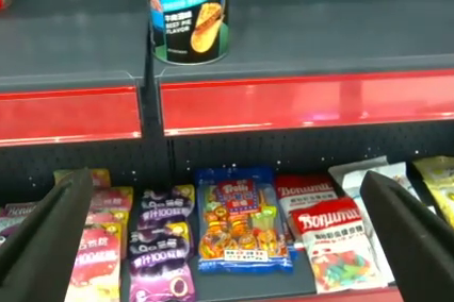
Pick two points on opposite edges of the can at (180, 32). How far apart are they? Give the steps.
Real span ≈ 6.0 cm
Opposite edges: (150, 32), (227, 32)
Span in the image = 227 − 150 = 77 px
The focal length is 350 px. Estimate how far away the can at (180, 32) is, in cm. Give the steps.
Distance = focal length × real span / span in the image = 350 × 6.0 / 77 = 27.3 cm
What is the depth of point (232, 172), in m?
0.71
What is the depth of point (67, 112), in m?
0.27
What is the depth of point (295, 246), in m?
0.63
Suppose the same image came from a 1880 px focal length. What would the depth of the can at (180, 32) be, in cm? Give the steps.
Distance = focal length × real span / span in the image = 1880 × 6.0 / 77 = 146.5 cm
